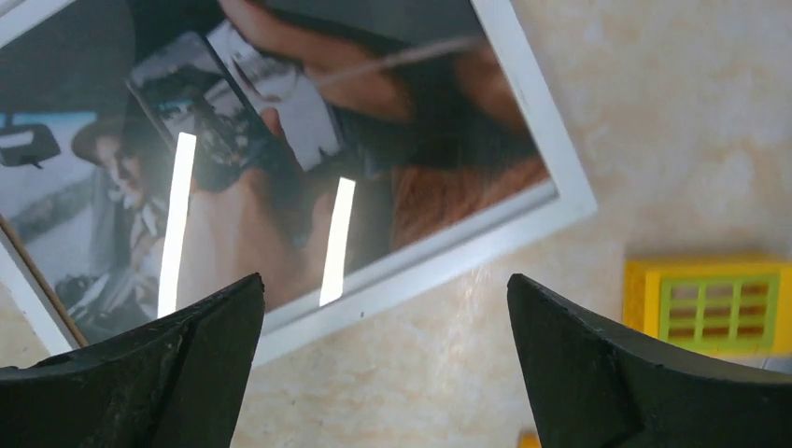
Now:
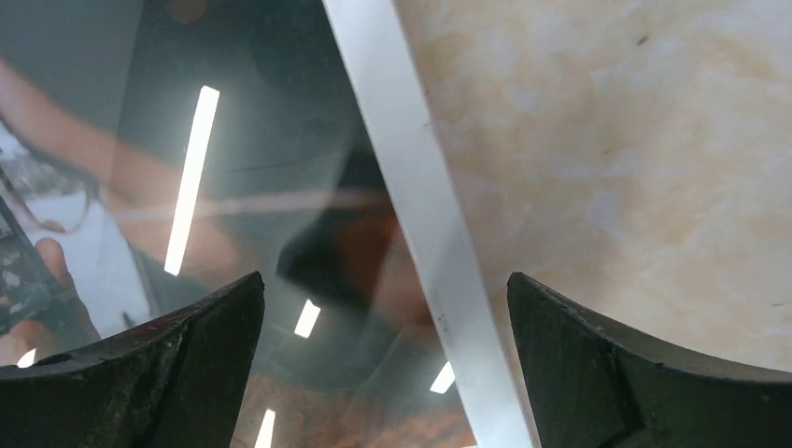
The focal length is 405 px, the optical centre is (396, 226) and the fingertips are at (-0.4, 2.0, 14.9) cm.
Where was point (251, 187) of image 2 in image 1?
[402, 47]
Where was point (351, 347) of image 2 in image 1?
[468, 135]
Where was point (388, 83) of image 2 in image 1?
out of view
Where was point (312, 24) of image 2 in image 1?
out of view
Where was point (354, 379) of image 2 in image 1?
[471, 156]
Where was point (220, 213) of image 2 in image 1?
[383, 67]
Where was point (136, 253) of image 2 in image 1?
[328, 104]
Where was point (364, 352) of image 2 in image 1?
[476, 135]
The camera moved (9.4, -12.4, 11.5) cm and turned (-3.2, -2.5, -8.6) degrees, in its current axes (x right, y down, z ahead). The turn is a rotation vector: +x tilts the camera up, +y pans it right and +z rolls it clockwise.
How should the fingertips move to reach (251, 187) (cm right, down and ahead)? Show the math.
In image 1: (402, 47)
Lens distortion: small
Without the rotation = (402, 47) rotated by (3.2, 2.5, 8.6) degrees = (449, 23)
Parallax in x = 449 - 251 = 198 px
Pixels from centre = 449 - 396 = 53 px
Depth = (focal length × move right - pixels from centre × move ahead) / parallax = (405 × 9.4 - 53 × 11.5) / 198 = (3807 - 609.5) / 198 = 3197.5 / 198 = 16.1 cm
Right of the camera = (x - centre x) × depth / focal length = (251 - 396) × 16.1 / 405 = -5.8 cm
Down from the camera = (y - centre y) × depth / focal length = (187 - 226) × 16.1 / 405 = -1.6 cm
Offset = (right, down, depth) - fingertips = (-5.8, -1.6, 16.1) - (-0.4, 2.0, 14.9) = (-5.4, -3.6, 1.2) cm
Is that point where the fingertips would close? no
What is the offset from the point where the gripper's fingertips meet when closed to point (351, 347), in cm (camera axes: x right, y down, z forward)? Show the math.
In image 1: (468, 135)
Lens distortion: small
Without the rotation = (468, 135) rotated by (3.2, 2.5, 8.6) degrees = (502, 123)
Parallax in y = 123 - 347 = -224 px
Pixels from centre = 123 - 226 = -103 px
Depth = (focal length × move down - pixels from centre × move ahead) / parallax = (405 × (-12.4) - (-103) × 11.5) / (-224) = (-5022 - (-1184.5)) / (-224) = -3837.5 / (-224) = 17.1 cm
Right of the camera = (x - centre x) × depth / focal length = (351 - 396) × 17.1 / 405 = -1.9 cm
Down from the camera = (y - centre y) × depth / focal length = (347 - 226) × 17.1 / 405 = 5.1 cm
Offset = (right, down, depth) - fingertips = (-1.9, 5.1, 17.1) - (-0.4, 2.0, 14.9) = (-1.5, 3.1, 2.2) cm
Is that point where the fingertips would close? no
